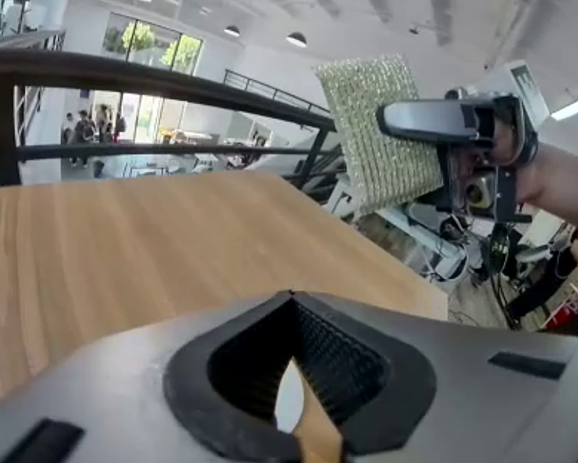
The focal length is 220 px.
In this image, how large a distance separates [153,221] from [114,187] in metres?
0.158

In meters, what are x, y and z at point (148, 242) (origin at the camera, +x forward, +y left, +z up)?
(0.398, 0.269, -0.029)

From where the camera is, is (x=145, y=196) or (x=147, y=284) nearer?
(x=147, y=284)

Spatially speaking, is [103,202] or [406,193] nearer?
[406,193]

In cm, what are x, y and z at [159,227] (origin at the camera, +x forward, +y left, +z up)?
(43.8, 27.2, 0.0)

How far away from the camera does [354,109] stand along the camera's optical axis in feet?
0.480

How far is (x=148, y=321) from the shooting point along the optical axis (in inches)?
11.60

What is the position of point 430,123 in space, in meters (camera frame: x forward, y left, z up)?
(0.133, -0.104, 0.075)

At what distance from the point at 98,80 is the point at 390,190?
0.651 m

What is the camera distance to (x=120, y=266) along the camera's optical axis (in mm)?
334

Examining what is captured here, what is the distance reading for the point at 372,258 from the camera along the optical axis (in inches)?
24.69

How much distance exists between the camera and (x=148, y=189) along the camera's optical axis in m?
0.513

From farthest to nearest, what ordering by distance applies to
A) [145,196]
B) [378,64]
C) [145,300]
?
[145,196] → [145,300] → [378,64]

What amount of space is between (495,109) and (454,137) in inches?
2.18

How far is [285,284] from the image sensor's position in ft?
1.490

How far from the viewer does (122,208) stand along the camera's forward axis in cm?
42.8

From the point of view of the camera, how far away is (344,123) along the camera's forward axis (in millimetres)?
151

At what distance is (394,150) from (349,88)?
6.1 centimetres

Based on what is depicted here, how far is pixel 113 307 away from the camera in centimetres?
28.0

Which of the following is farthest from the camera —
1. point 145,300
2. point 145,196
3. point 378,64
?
point 145,196

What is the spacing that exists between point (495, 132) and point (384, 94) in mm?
105

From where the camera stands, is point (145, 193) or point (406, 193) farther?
point (145, 193)

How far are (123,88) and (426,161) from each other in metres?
0.667
